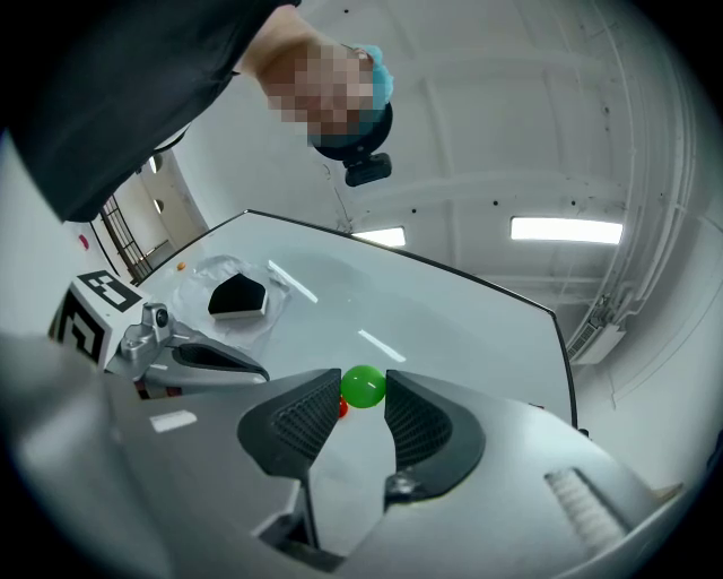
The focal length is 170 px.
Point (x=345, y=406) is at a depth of 0.203 meters.
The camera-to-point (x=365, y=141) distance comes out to 0.240 meters.
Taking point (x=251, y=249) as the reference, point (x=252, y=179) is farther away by 1.404 meters.
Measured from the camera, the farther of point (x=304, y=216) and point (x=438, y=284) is point (x=304, y=216).
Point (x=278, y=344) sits 0.261 meters from the camera.
